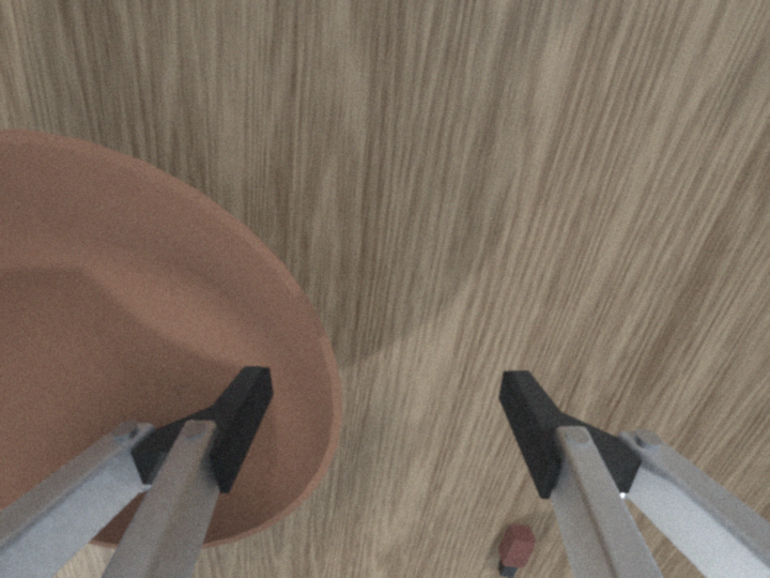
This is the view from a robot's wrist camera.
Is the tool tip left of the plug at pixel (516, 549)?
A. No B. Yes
B. Yes
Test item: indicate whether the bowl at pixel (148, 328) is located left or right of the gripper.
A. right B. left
B. left
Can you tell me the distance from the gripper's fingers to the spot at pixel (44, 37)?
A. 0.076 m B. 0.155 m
B. 0.155 m
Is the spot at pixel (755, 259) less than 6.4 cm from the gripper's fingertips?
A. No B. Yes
A. No
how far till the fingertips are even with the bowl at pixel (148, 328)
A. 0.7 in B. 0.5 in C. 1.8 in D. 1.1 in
C. 1.8 in
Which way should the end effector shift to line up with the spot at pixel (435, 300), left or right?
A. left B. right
B. right
